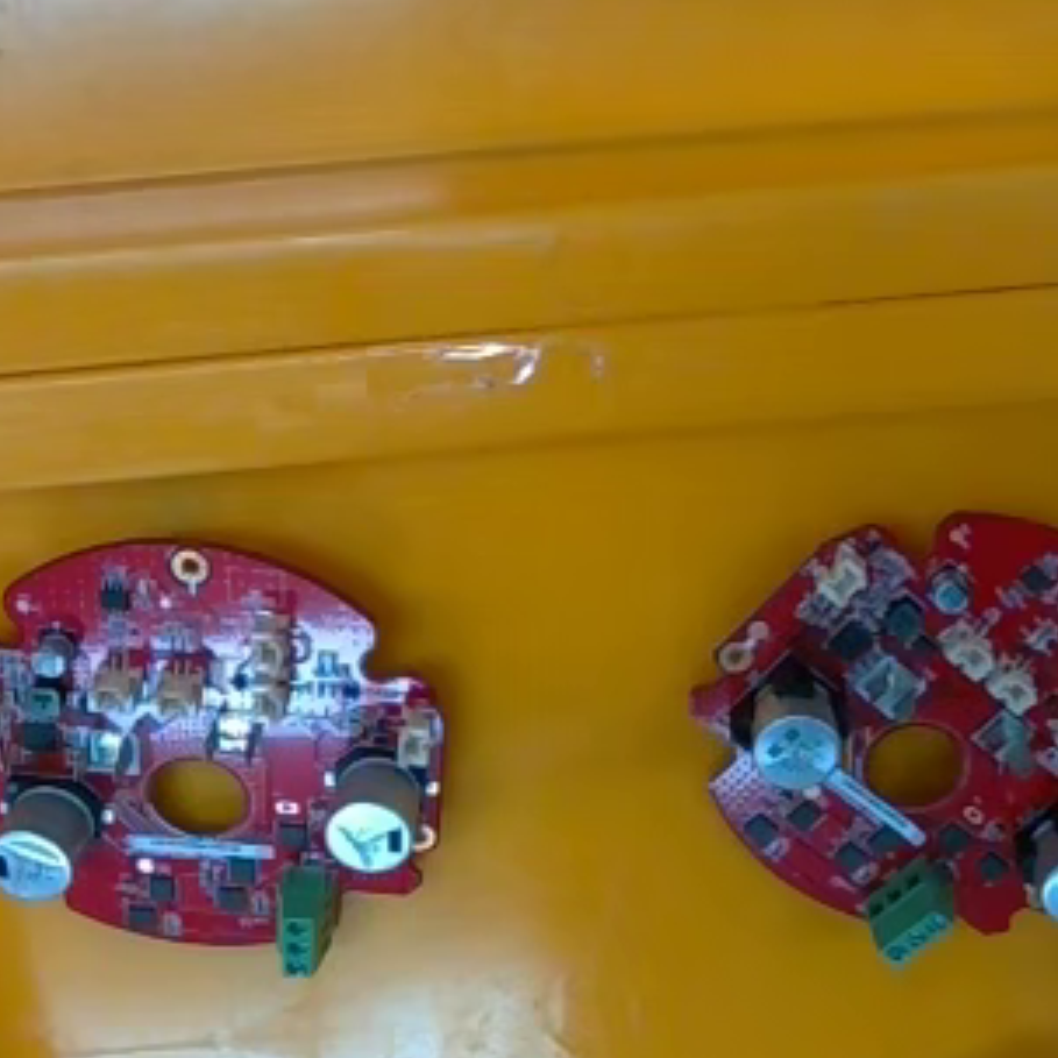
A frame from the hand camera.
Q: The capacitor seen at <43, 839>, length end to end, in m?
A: 0.022 metres, roughly.
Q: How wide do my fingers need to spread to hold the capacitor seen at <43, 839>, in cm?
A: Approximately 1.4 centimetres.
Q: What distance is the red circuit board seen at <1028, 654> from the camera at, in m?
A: It's about 0.252 metres away.
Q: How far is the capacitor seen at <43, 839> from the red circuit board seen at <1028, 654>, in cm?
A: It comes to 18.1 centimetres.
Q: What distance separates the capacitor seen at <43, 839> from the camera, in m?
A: Its depth is about 0.245 metres.
